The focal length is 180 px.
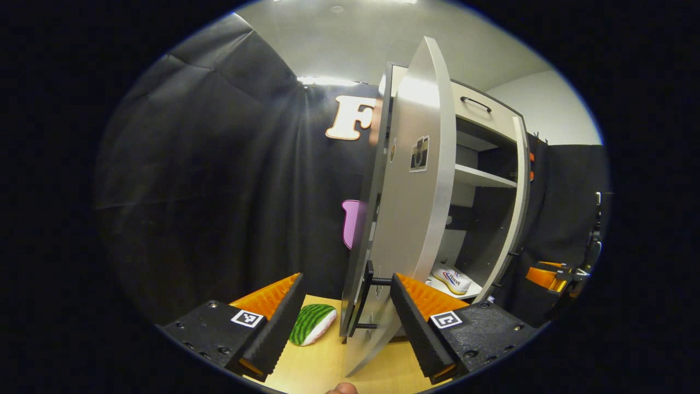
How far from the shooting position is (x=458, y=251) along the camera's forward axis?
0.657 meters

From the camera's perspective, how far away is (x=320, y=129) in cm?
82.8

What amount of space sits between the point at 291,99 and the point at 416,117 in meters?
0.783

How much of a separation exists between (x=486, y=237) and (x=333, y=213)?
0.688 metres

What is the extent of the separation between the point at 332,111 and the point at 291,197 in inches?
21.88

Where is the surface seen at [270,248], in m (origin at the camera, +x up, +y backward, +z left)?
(-0.244, -0.690, 0.351)

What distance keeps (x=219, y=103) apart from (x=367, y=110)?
2.349ft

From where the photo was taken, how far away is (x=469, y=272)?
544 millimetres

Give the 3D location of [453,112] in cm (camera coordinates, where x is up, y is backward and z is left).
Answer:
(8.0, -10.8, -8.4)

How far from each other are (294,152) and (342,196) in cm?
33.5

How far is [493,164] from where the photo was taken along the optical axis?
0.503 metres

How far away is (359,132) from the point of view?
31.93 inches

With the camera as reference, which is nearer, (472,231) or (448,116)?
(448,116)

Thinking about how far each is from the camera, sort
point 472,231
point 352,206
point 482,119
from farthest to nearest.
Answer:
point 352,206
point 472,231
point 482,119

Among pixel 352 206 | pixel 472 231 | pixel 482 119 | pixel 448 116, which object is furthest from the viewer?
pixel 352 206

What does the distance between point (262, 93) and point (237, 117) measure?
180mm

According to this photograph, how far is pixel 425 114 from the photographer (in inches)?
5.74

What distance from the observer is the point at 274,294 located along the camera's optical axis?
0.322 feet

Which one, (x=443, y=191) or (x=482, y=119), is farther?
(x=482, y=119)

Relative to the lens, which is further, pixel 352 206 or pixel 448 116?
pixel 352 206

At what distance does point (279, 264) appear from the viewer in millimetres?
730

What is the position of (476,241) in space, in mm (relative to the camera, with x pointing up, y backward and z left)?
(-197, -564, -518)

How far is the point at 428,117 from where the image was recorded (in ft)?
0.449
